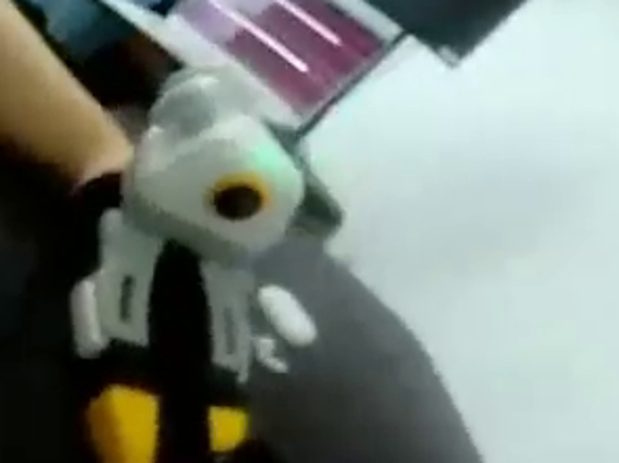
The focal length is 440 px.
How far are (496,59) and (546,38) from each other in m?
0.22

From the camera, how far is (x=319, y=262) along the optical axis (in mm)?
711

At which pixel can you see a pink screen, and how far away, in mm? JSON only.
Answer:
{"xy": [269, 21], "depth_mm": 798}

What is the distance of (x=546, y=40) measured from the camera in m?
1.28

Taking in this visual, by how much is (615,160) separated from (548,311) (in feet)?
1.27

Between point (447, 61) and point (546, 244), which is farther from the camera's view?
point (546, 244)

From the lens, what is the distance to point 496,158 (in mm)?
1121

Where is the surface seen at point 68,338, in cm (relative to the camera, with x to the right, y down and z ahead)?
(-11.6, 4.8, 18.7)

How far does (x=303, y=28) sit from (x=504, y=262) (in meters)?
0.61

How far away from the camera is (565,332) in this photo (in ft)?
2.15

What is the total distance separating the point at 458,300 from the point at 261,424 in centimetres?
74.5

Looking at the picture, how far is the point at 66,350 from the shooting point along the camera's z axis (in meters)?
0.18

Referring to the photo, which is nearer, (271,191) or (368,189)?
(271,191)

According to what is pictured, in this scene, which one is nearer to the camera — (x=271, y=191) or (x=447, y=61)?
(x=271, y=191)

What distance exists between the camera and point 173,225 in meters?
0.20

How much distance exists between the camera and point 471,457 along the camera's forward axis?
548 millimetres

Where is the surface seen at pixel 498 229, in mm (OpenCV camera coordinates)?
(430, -19, 953)

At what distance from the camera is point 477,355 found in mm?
776
